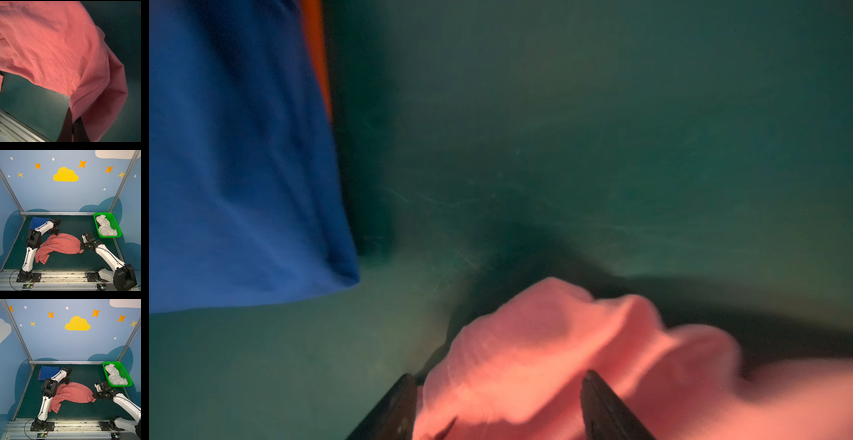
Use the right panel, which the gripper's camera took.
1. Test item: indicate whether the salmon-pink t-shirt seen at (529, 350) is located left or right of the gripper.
right
